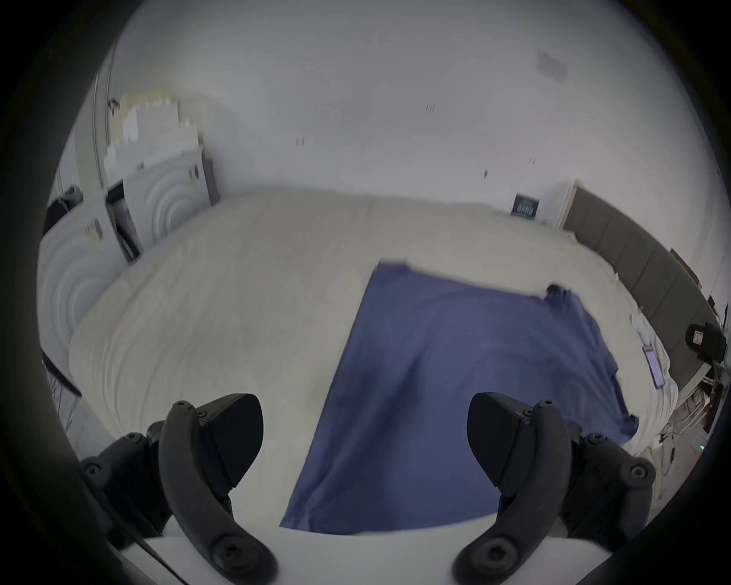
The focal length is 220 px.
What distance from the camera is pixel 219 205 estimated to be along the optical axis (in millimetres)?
889

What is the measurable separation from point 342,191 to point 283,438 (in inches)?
44.63

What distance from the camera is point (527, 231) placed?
0.779 m

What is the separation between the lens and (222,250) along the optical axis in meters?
0.543

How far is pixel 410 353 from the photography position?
0.336 meters

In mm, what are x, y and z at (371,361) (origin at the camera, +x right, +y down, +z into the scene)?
(7, 106, 324)

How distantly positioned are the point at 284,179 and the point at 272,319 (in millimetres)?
1015

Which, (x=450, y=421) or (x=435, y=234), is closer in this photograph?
(x=450, y=421)

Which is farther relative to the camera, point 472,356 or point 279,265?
point 279,265

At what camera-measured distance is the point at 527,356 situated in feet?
1.071

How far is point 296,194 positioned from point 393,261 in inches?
28.64

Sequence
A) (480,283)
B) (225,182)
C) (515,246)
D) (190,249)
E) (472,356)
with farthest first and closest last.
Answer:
(225,182) > (515,246) > (190,249) > (480,283) > (472,356)

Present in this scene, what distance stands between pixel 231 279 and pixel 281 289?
0.474ft

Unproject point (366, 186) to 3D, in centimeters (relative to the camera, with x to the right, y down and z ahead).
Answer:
(0.3, -56.4, 105.7)

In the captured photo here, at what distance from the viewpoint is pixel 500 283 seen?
0.479m

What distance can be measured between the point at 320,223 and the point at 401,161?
0.608m

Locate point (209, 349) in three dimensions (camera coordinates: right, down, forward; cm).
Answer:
(-27.9, 10.0, 31.2)

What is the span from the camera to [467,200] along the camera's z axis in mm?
1033

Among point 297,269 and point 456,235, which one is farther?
point 456,235

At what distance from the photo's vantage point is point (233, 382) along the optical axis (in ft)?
0.903

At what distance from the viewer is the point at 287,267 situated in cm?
48.9

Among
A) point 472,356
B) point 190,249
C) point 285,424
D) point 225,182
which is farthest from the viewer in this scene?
point 225,182

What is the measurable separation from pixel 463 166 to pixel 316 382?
1.156 meters
